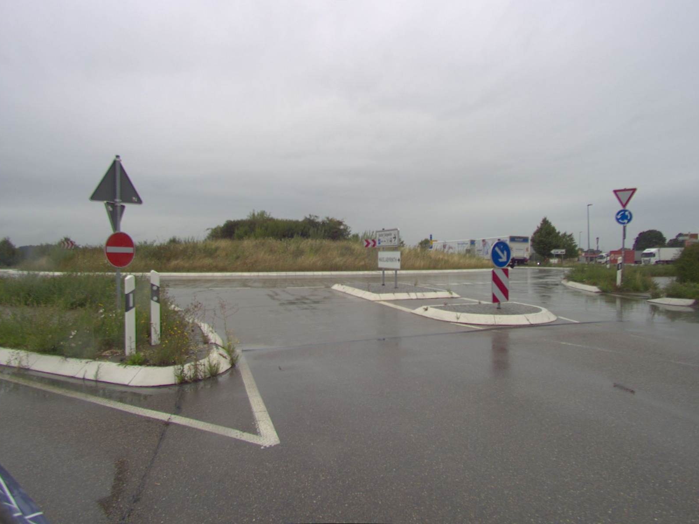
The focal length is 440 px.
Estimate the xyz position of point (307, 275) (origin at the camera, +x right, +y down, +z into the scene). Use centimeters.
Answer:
(-235, 71, 2424)

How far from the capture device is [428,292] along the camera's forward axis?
13799 mm

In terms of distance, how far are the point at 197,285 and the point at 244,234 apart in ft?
53.3

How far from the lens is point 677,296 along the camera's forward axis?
12944 millimetres

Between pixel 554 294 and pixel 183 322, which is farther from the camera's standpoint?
pixel 554 294

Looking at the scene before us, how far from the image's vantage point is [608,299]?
54.6 ft

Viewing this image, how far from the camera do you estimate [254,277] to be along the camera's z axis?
23.7 m

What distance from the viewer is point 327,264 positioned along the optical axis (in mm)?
26659

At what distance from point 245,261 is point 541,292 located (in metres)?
20.0

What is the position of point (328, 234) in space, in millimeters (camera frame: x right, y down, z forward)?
(-2143, -2707, 44088)

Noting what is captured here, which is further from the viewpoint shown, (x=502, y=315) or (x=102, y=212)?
(x=502, y=315)

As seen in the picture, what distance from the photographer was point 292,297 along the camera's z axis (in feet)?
45.9

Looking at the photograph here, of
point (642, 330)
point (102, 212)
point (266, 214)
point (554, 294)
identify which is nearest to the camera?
point (102, 212)

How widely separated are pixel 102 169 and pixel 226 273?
703 inches

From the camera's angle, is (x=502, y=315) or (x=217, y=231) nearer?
(x=502, y=315)

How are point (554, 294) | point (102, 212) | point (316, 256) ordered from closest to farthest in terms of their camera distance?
point (102, 212) < point (554, 294) < point (316, 256)

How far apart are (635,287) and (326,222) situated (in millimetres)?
32166

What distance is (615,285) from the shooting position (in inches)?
644

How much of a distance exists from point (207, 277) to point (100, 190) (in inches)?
668

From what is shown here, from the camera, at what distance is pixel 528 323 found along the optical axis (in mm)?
8989

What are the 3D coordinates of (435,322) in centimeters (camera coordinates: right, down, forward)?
(184, 127, 933)

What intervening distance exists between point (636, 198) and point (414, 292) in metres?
9.83

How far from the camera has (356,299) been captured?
14.0 m
